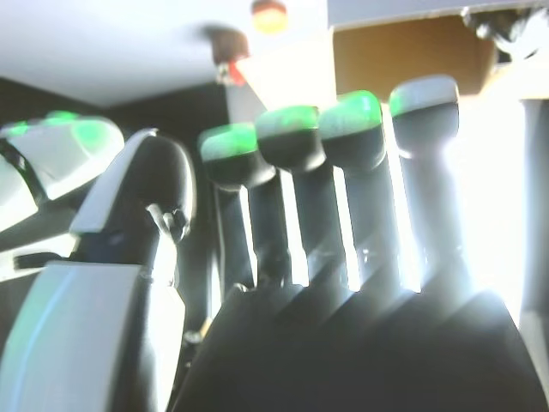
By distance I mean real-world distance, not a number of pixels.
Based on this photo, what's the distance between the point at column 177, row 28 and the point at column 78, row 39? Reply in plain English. ~138 millimetres
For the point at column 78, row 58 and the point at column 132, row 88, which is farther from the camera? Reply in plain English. The point at column 132, row 88 is the more distant one.
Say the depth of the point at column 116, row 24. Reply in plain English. I'd estimate 333 millimetres.
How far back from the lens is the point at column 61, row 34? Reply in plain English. The depth is 345 millimetres.
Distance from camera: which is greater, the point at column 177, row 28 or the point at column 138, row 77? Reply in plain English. The farther one is the point at column 138, row 77.
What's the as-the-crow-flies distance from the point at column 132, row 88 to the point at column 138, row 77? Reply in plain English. It comes to 40 millimetres.
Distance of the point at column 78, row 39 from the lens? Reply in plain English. Estimated at 357 millimetres.
